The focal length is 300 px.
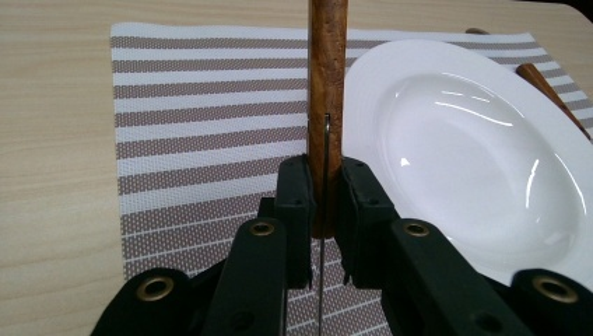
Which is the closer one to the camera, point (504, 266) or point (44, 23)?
point (504, 266)

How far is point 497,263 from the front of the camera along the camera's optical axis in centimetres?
17.6

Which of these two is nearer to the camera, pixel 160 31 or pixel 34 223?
pixel 34 223

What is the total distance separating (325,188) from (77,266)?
0.422 ft

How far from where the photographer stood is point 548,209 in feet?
0.694

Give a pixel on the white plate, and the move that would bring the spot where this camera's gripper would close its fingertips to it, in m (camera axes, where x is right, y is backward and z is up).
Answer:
[462,153], offset (0.117, -0.117, 0.019)

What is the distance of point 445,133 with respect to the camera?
0.774 ft

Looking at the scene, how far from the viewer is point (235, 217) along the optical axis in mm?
172

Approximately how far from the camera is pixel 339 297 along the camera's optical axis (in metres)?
0.164

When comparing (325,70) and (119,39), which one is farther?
(119,39)

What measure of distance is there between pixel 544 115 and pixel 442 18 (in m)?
0.167

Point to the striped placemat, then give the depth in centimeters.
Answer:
[195, 119], 19.8 centimeters

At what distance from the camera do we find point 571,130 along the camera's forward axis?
233 mm

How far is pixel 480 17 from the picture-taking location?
0.366 metres

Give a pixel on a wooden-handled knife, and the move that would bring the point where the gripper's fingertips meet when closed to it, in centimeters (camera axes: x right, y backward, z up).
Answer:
[326,90], offset (-0.1, 2.2, 3.1)

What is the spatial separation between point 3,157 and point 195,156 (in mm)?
96

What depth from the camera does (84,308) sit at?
13.6 centimetres

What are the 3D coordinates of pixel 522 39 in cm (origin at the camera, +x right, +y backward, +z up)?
(26.8, -35.7, 15.2)

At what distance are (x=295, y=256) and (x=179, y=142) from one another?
5.35 inches

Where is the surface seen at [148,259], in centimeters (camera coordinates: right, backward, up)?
(-7.4, -15.1, -4.6)
